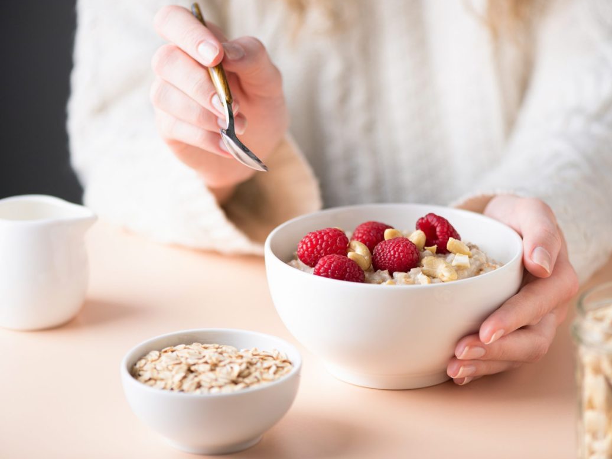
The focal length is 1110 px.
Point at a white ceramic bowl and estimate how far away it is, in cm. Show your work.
Pixel: (388, 312)
Edges: (276, 308), (518, 289)
Span in pixels = sqrt((518 - 276)^2 + (308 - 289)^2) = 243 px
Physical span ≈ 13.6 cm
Distance from the camera = focal length * physical span / span in pixels = 1110 * 13.6 / 243 = 62.1 cm
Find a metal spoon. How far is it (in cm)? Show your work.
Pixel: (229, 113)
Edges: (192, 4), (253, 168)
Span in pixels = sqrt((253 - 192)^2 + (168 - 4)^2) = 175 px
Physical span ≈ 11.0 cm
Distance from the camera = focal length * physical span / span in pixels = 1110 * 11.0 / 175 = 69.8 cm
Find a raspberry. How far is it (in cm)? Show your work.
Pixel: (322, 245)
Edges: (298, 253), (347, 236)
Span in pixels = sqrt((347 - 298)^2 + (253 - 236)^2) = 52 px
Physical span ≈ 3.1 cm
Distance from the camera = focal length * physical span / span in pixels = 1110 * 3.1 / 52 = 66.2 cm
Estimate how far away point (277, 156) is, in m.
0.889
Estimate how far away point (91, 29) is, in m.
0.938
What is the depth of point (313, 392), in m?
0.647
